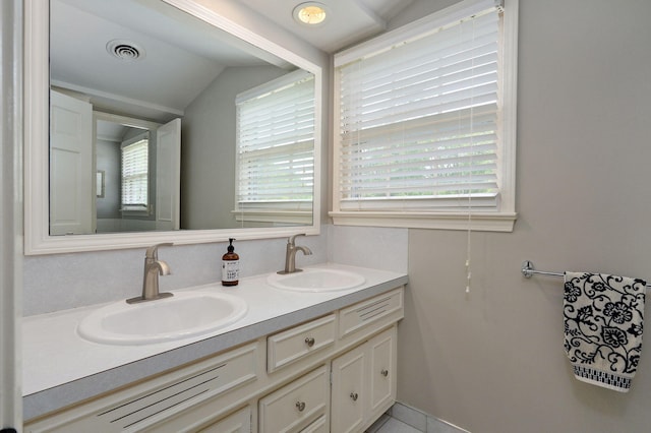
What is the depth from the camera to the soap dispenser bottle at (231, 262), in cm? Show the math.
Edges: (231, 238), (230, 286)
True size parallel to the image plane: about 22.0 cm
Size in pixels = sqrt((231 - 230)^2 + (286 - 238)^2) = 48 px
Focal length: about 320 px
Depth = focal length * true size / size in pixels = 320 * 22.0 / 48 = 146.7 cm
